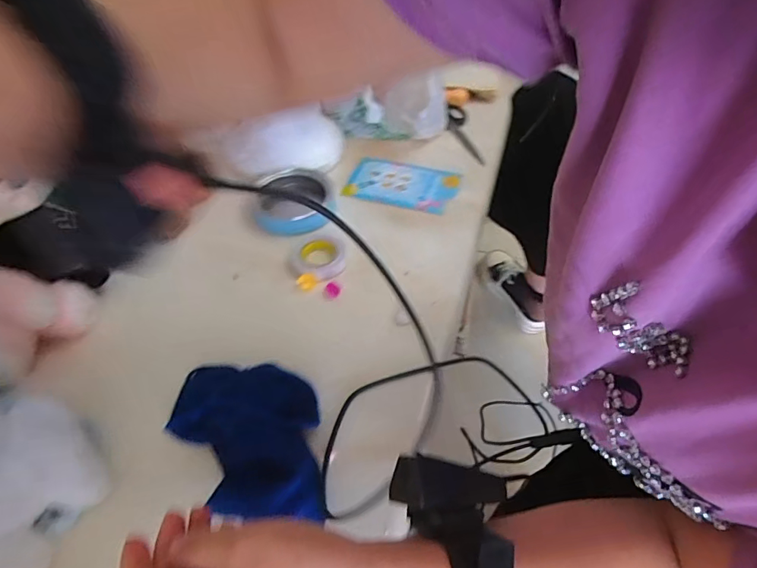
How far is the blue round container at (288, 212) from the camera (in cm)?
55.7
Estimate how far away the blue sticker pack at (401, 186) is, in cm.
60.2
